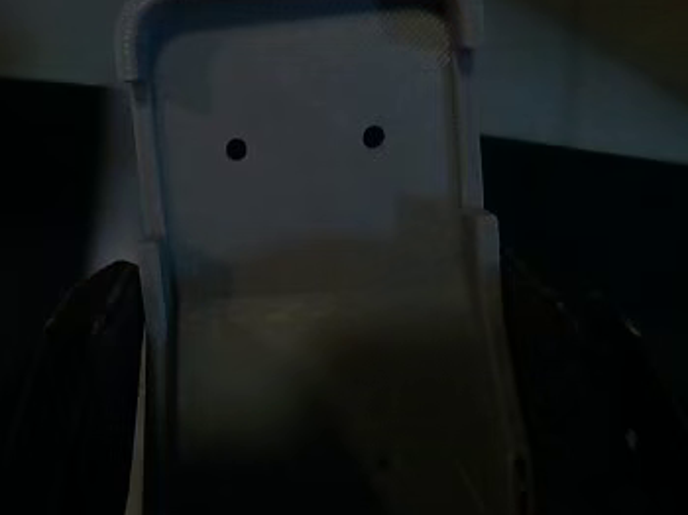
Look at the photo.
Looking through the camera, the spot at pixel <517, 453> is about 101 millimetres away.
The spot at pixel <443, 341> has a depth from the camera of 108 millimetres.
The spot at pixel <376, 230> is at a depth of 111 millimetres.
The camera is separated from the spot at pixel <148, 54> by 105 millimetres.
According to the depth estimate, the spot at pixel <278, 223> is 111 millimetres from the camera.
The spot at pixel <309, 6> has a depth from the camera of 108 millimetres.
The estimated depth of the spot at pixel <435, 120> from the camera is 111 millimetres.
